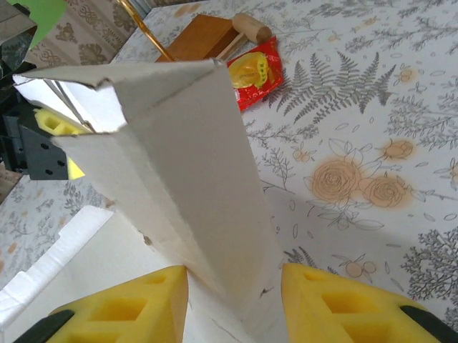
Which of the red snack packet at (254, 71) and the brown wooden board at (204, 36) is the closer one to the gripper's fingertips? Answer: red snack packet
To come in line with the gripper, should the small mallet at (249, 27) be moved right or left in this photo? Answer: left
